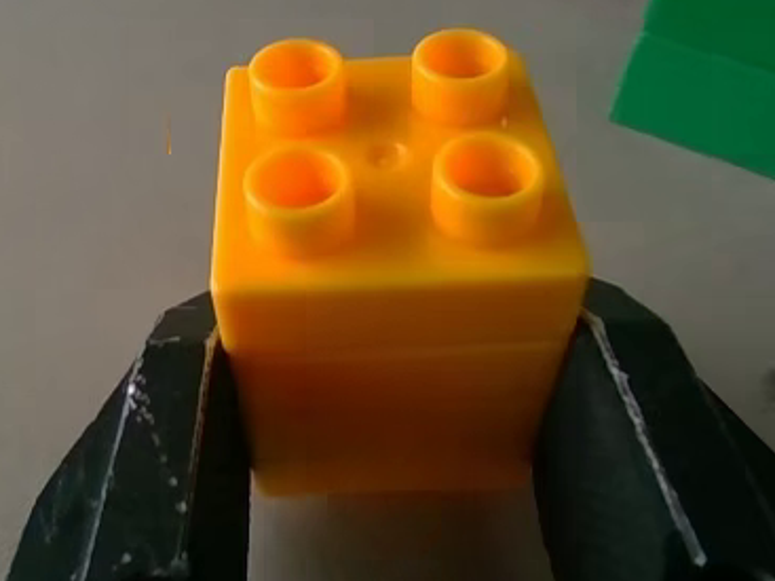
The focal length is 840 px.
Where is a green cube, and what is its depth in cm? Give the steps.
Pixel: (750, 117)
Edges: (706, 152), (736, 62)
Apparent size = sqrt((736 - 706)^2 + (152 - 62)^2) = 95 px
Actual size: about 1.7 cm
Distance = focal length * actual size / apparent size = 840 * 1.7 / 95 = 15.0 cm
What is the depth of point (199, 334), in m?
0.081
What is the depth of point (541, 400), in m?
0.080
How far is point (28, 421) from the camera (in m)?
0.110
